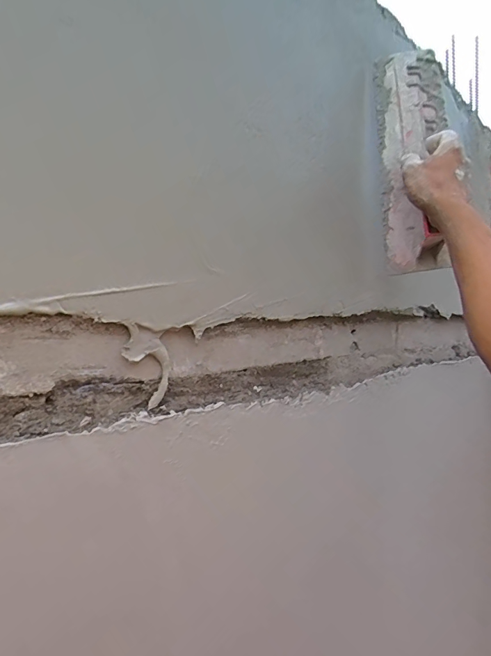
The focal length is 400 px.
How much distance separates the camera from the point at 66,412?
31.1cm

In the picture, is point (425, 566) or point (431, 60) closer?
point (431, 60)

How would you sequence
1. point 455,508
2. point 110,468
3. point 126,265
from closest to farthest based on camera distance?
1. point 110,468
2. point 126,265
3. point 455,508

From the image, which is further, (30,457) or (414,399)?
(414,399)

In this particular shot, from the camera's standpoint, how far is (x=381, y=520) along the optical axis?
108.3 centimetres

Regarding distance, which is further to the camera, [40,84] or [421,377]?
[421,377]

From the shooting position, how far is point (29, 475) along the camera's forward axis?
0.289 metres

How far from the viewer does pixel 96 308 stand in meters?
0.313

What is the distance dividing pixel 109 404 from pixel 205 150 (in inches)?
12.61

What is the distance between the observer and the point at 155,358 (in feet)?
1.181

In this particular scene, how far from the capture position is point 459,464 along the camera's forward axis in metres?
0.959

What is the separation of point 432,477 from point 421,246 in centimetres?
70.2

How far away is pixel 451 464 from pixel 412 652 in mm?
559

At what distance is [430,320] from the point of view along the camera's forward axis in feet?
2.538

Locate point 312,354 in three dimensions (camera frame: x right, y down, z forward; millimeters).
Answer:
(87, 34, 522)

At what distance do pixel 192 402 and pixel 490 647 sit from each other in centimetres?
123.8

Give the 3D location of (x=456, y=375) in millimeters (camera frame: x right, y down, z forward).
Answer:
(428, 97, 821)

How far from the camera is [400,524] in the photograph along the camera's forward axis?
106.8cm

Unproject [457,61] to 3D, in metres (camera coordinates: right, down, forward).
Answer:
(0.579, -0.727, 1.105)

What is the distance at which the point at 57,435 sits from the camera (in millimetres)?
298

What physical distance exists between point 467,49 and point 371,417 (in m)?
0.968

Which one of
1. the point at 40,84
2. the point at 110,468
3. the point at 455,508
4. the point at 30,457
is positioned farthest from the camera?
the point at 455,508

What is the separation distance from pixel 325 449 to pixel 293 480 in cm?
14.6
